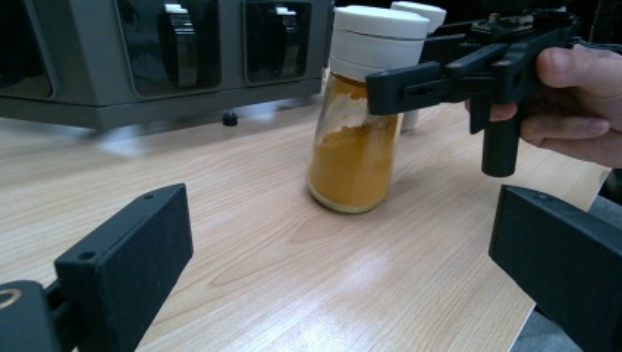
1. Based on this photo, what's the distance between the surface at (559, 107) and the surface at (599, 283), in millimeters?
214 millimeters
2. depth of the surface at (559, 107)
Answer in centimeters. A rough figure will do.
Around 22 centimeters.
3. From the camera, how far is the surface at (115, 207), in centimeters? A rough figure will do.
The depth is 21 centimeters.
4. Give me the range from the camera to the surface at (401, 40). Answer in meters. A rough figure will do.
I'd estimate 0.17 meters.
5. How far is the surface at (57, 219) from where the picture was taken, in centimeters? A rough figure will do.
20 centimeters, roughly.
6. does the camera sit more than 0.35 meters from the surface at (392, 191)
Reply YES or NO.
NO
